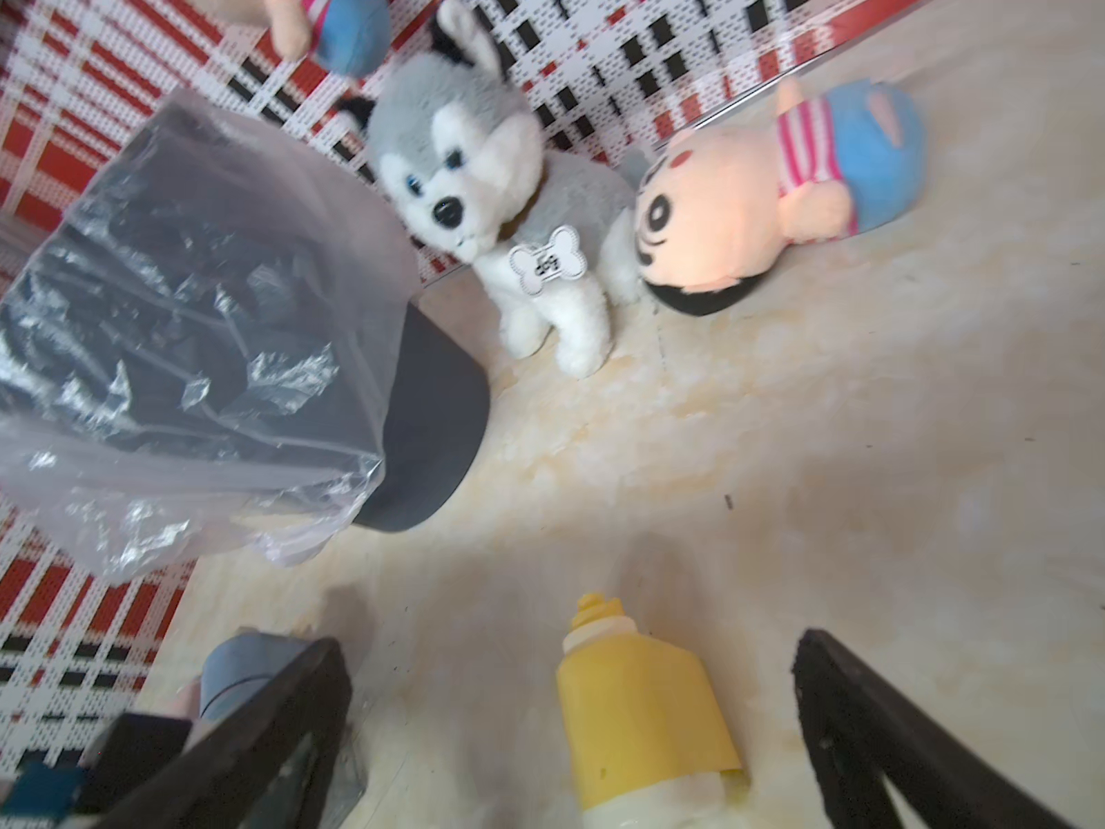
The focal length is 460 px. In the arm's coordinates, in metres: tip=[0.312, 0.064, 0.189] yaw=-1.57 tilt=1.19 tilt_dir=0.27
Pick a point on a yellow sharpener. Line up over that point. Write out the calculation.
Yellow sharpener: pixel (636, 710)
Where the gripper would land: (787, 738)
Error right in the image ≈ -0.037 m
Error up in the image ≈ 0.005 m
Image right, in the arm's axes = (cos(yaw), sin(yaw)) = (cos(-1.57), sin(-1.57)) = (0.001, -1.000)
Image up, in the arm's axes = (-sin(yaw), cos(yaw)) = (1.000, 0.001)
Move = error right * image right + error up * image up = -0.037 * (0.001, -1.000) + 0.005 * (1.000, 0.001) = (0.005, 0.037) m
Goal = tip + move = (0.312, 0.064) + (0.005, 0.037) = (0.317, 0.101) m
Length of the move = sqrt(0.005^2 + 0.037^2) = 0.037 m
Lined up to begin with (within 0.02 m)? 0.037 >= 0.02, so no
